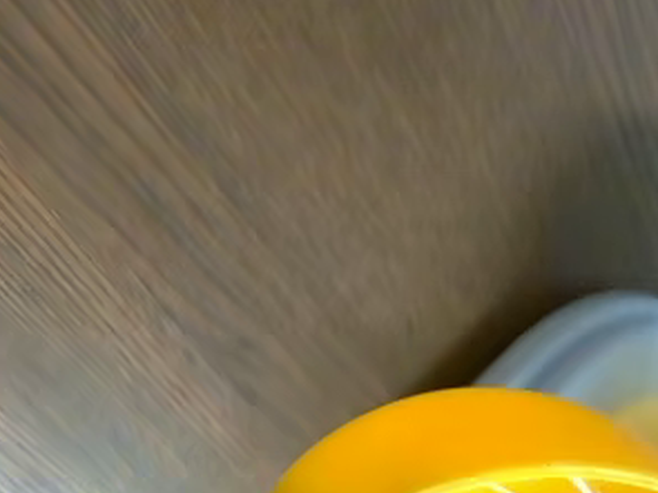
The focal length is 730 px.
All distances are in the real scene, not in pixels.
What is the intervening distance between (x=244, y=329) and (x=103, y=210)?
59 millimetres

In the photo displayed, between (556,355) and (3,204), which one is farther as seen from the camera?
(556,355)

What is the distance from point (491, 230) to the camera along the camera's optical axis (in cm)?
27.2

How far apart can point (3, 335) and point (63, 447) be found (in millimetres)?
40

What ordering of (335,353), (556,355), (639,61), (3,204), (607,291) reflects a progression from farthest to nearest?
1. (607,291)
2. (639,61)
3. (556,355)
4. (335,353)
5. (3,204)

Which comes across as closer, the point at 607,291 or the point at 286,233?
the point at 286,233

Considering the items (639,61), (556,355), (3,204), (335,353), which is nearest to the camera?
(3,204)

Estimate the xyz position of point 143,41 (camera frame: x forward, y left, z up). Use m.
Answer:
(0.193, 0.049, 0.054)

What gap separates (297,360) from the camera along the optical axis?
24.1cm

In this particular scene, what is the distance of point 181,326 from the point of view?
216mm

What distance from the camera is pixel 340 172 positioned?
23.4 centimetres

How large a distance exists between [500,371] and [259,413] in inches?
3.65

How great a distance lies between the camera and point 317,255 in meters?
0.24

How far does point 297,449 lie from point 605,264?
0.496 feet

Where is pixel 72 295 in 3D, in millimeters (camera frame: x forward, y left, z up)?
(197, 72, -14)

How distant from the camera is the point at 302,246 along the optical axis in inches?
9.15

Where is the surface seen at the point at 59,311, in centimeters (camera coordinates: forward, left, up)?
(19.6, 7.6, -1.8)

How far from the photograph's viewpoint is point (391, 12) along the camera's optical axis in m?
0.23

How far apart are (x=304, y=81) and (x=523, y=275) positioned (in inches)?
4.74

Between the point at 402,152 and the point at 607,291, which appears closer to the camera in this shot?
the point at 402,152

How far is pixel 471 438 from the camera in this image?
0.09m

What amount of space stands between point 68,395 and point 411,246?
0.407 ft

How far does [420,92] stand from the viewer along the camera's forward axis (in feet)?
0.80
